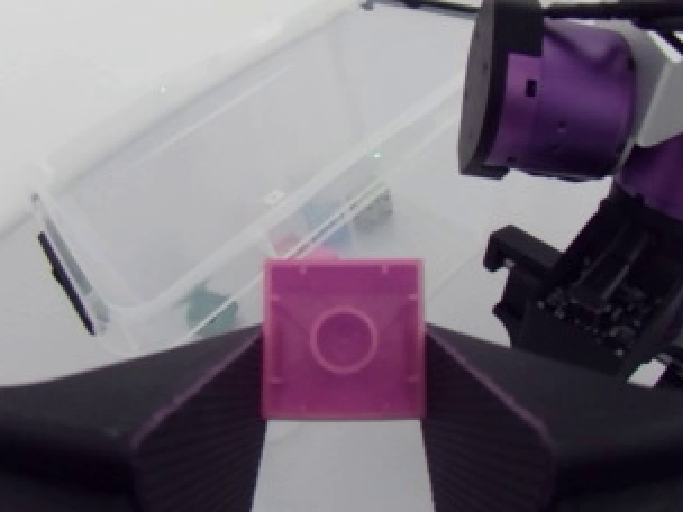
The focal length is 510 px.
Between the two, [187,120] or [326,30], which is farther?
[326,30]

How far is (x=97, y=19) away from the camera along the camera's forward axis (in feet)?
1.71

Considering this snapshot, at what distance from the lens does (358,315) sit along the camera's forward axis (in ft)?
0.32

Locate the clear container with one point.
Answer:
[210, 171]

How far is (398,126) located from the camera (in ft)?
0.72

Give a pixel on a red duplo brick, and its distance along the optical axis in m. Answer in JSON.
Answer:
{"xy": [347, 340], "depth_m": 0.098}

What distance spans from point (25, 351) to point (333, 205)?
1.211 feet

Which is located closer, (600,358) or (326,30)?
(600,358)

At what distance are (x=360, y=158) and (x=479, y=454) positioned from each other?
0.533 ft

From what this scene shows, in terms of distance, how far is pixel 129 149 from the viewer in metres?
0.31

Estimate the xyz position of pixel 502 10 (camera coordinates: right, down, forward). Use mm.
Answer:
(50, -74, 137)

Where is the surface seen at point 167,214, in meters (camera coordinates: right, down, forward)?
(-0.125, -0.028, 0.350)

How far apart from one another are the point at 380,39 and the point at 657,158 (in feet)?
0.84

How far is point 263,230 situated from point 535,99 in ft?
0.36

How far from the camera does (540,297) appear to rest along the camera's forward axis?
180mm

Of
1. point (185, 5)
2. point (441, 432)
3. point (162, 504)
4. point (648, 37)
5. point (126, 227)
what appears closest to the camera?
point (162, 504)

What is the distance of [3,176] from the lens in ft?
1.71

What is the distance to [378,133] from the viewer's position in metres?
0.22

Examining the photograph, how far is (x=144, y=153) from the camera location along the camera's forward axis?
12.70 inches
